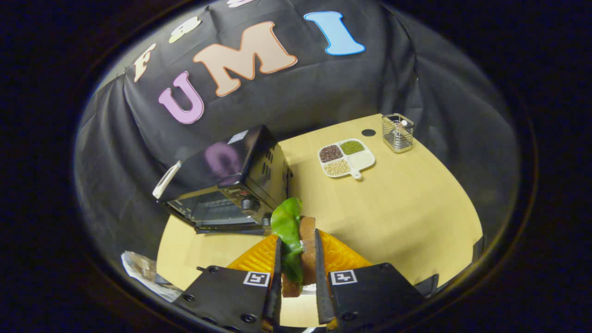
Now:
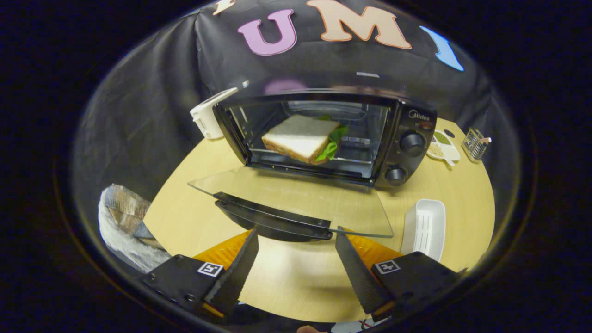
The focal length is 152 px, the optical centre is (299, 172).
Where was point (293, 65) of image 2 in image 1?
[214, 126]
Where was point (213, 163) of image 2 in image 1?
[181, 230]
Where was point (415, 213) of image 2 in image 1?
hidden
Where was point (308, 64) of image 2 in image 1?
[221, 124]
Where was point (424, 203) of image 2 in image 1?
hidden
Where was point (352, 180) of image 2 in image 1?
[251, 229]
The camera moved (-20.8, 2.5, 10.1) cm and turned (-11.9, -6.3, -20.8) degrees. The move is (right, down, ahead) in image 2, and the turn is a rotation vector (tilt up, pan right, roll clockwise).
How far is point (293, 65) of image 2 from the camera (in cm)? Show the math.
Match in image 1: (214, 126)
Lens distortion: too large to triangulate
Depth: about 50.8 cm
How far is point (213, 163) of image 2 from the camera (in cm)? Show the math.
Match in image 1: (181, 230)
Lens distortion: too large to triangulate
Depth: about 39.8 cm
